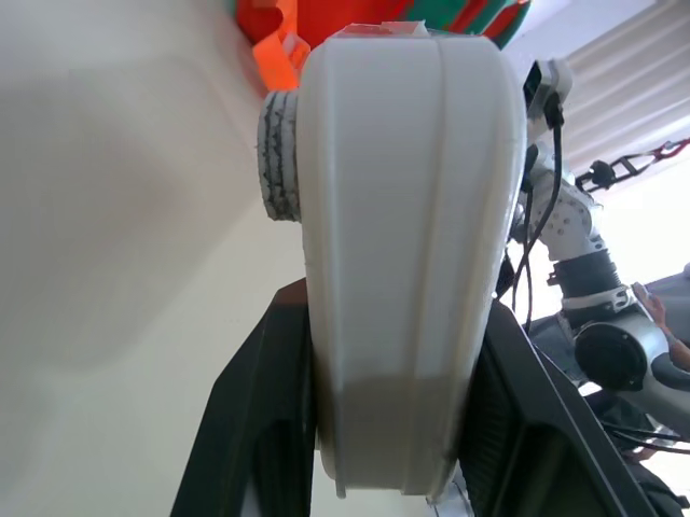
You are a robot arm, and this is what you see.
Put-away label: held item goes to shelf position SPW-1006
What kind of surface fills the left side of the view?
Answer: A plain, pale, smooth surface
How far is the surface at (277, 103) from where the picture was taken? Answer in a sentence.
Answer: The camera is separated from the surface at (277, 103) by 6.2 centimetres.
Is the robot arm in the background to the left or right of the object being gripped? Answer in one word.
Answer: Right
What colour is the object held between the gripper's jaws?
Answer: White
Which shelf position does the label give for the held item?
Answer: The label gives shelf position SPW-1006.
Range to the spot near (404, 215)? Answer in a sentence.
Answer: The distance from the camera to the spot near (404, 215) is 5.5 centimetres.
